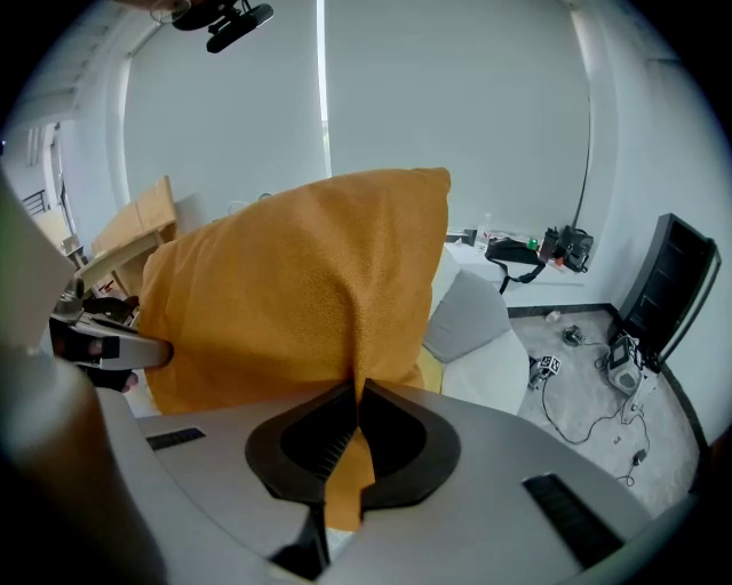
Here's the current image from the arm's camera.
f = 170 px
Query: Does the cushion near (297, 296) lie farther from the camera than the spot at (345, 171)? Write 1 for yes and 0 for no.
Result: 0
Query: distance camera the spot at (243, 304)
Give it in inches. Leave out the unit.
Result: 4.0
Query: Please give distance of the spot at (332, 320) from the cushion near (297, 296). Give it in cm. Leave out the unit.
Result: 2.5
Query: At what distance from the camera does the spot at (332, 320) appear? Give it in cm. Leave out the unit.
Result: 10.1
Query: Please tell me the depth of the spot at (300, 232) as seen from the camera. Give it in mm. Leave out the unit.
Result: 100
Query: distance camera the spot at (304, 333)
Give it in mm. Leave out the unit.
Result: 101
